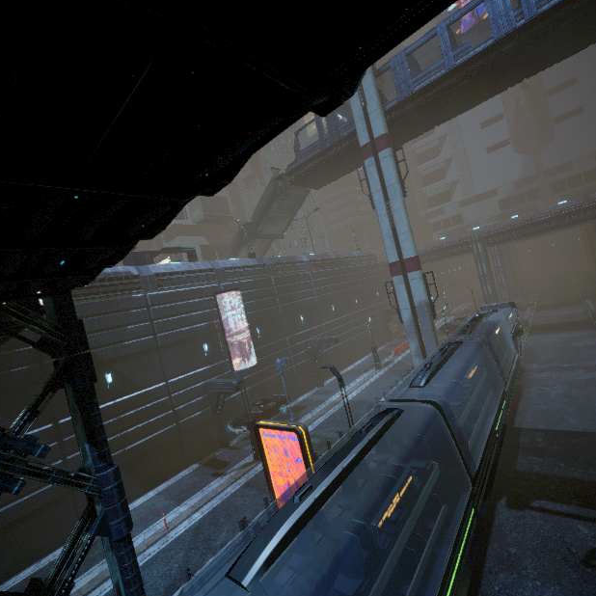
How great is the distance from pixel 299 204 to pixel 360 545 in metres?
32.8

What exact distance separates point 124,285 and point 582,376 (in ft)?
106

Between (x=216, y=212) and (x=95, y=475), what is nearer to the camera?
(x=95, y=475)

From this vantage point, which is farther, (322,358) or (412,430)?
(322,358)

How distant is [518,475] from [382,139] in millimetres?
21550

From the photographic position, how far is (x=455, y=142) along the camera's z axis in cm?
7712

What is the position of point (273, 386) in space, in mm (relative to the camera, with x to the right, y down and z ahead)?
(-2185, 7913, 27572)

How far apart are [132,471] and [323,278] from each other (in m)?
25.4

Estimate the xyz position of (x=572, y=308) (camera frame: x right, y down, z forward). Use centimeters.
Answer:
(3884, 144, 4313)

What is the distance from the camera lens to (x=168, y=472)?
64.6ft

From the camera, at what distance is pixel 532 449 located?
15.4m

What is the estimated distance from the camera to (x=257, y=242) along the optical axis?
122 feet

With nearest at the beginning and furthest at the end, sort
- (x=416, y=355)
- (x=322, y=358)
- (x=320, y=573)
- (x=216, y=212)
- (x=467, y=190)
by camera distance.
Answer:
1. (x=320, y=573)
2. (x=416, y=355)
3. (x=322, y=358)
4. (x=216, y=212)
5. (x=467, y=190)

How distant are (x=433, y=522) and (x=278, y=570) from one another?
4.98 metres

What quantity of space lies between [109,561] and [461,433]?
39.8 feet

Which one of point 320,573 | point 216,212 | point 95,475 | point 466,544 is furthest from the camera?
point 216,212

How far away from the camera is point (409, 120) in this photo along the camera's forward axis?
23049 mm

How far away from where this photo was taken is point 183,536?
13776 millimetres

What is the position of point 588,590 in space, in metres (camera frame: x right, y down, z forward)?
(8.41, 8.46, 8.70)

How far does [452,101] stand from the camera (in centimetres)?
2193

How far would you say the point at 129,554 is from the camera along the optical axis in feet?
19.9

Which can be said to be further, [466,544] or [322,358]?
[322,358]

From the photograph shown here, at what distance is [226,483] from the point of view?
17312 millimetres
